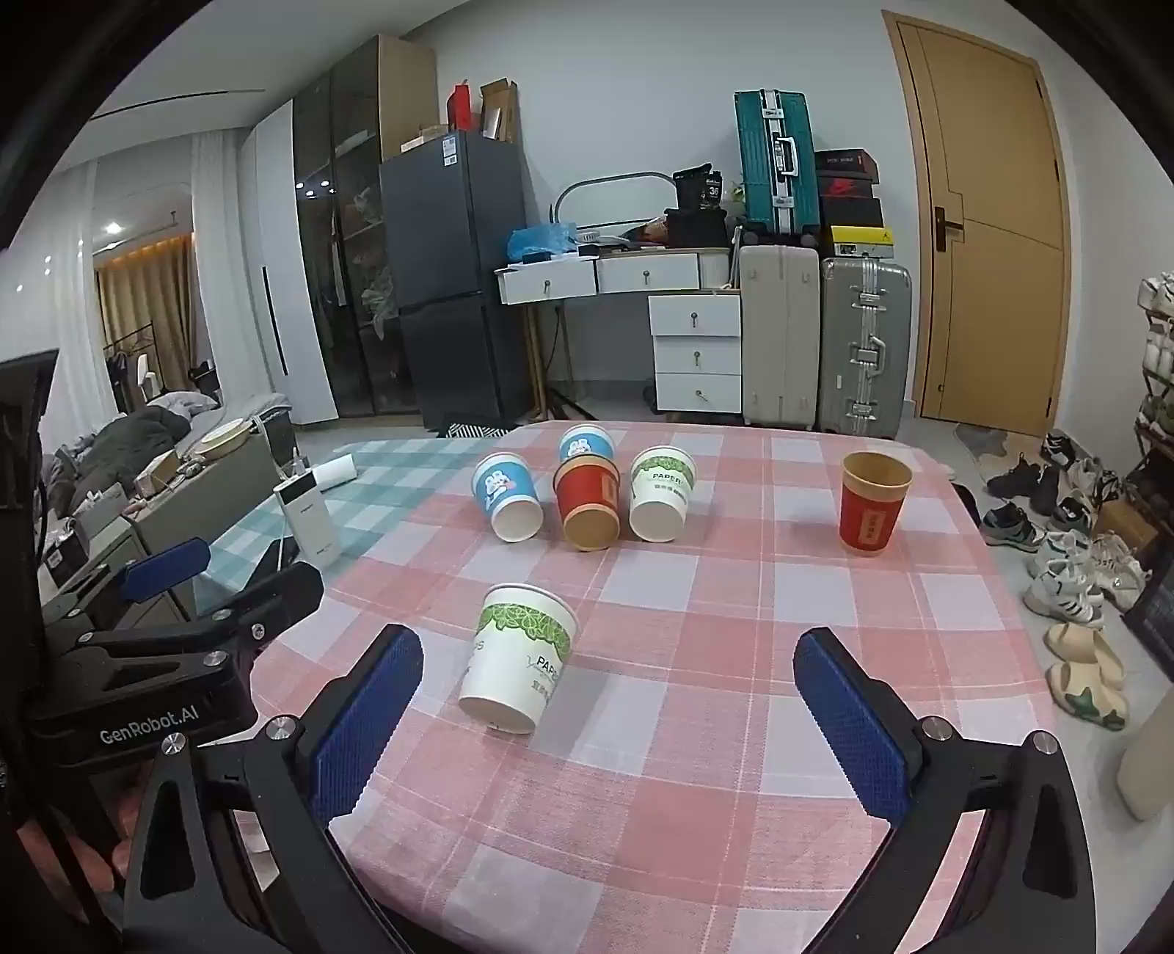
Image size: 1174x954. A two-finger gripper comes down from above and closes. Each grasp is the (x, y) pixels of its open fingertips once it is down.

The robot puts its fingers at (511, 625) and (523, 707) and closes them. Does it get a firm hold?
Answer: No

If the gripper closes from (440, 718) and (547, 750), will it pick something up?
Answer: No

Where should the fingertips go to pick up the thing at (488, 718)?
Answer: [[466, 657], [571, 666]]

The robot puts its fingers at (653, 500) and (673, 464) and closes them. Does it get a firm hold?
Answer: No

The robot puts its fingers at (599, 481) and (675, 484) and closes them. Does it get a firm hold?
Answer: No

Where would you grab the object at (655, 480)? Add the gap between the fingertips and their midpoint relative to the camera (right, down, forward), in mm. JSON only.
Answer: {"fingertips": [[625, 482], [702, 479]], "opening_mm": 83, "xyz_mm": [62, -29, 478]}

